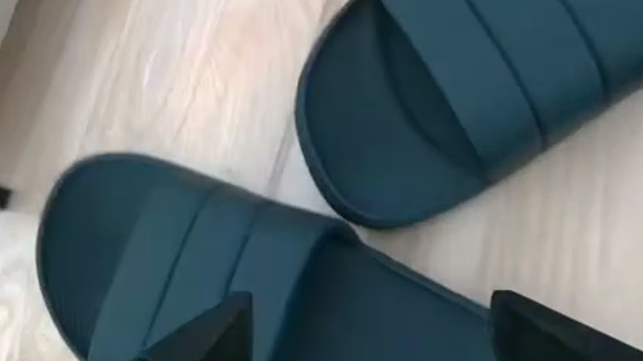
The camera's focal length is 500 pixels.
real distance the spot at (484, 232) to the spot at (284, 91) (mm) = 104
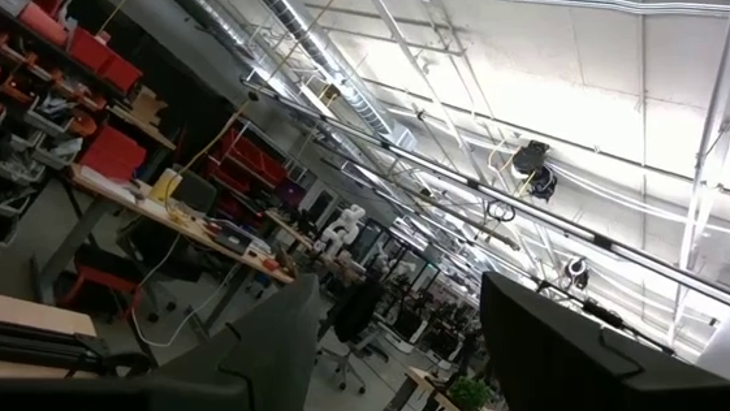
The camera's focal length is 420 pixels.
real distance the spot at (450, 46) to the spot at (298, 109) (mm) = 2173
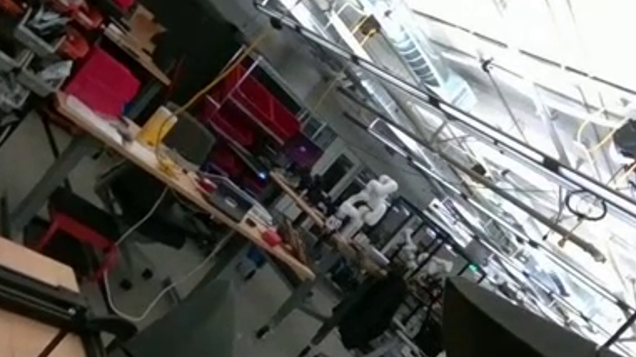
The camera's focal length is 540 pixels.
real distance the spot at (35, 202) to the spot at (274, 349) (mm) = 1971
